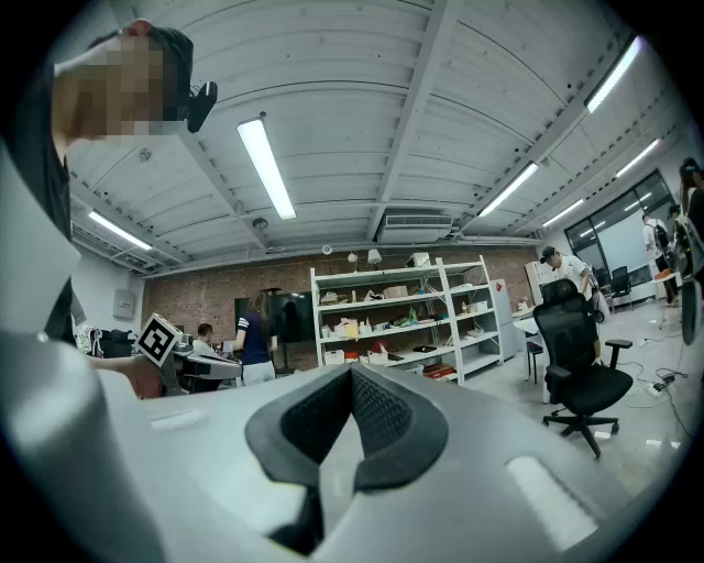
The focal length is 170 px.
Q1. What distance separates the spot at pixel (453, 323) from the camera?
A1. 219.9 cm

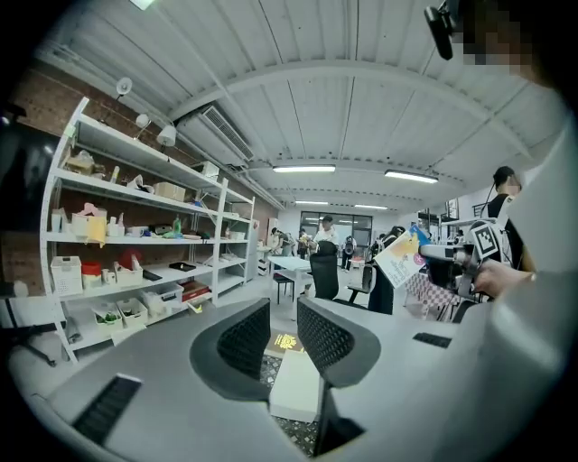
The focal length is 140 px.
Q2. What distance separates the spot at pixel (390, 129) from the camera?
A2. 143.6 cm

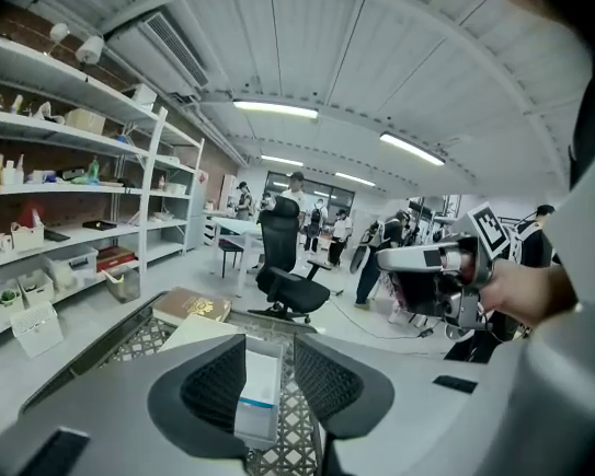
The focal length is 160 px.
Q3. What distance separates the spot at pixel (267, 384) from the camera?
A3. 28.6 cm

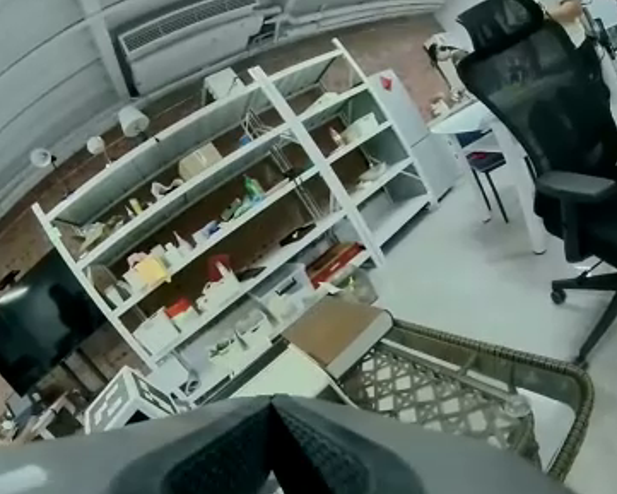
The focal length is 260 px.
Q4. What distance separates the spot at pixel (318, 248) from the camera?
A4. 267.5 cm

